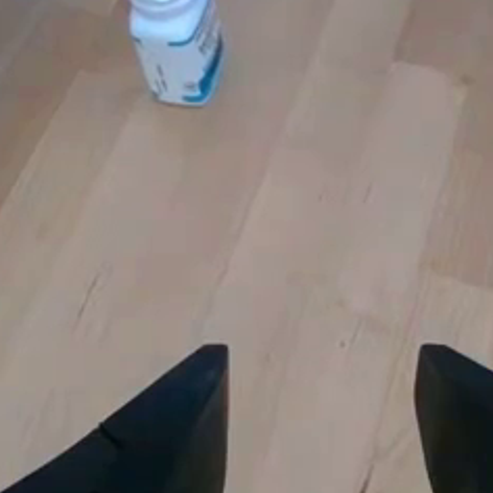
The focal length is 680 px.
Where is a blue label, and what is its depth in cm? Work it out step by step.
Pixel: (182, 69)
Endpoints: (148, 84), (222, 44)
Size in the image = sqrt((222 - 148)^2 + (84 - 44)^2) = 84 px
True size ≈ 4.9 cm
Depth = focal length * true size / size in the image = 680 * 4.9 / 84 = 39.7 cm
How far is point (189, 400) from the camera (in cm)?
8.5
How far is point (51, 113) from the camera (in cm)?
41.9
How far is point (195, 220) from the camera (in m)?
0.377
